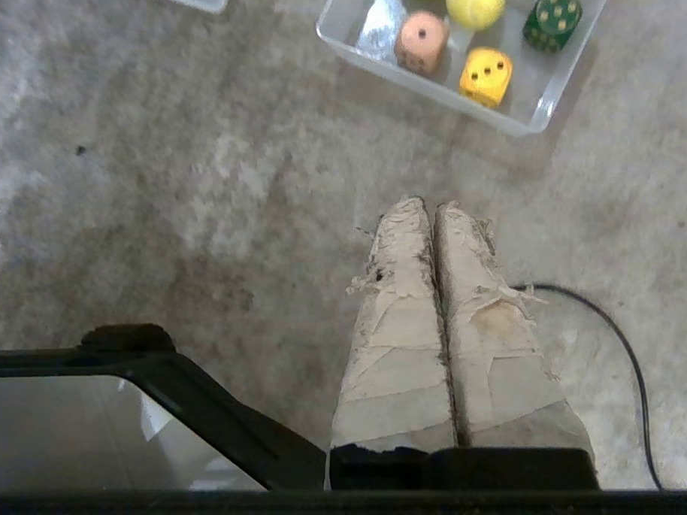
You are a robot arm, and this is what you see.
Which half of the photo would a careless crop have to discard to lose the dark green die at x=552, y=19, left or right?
right
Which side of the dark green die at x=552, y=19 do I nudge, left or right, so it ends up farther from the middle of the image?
left
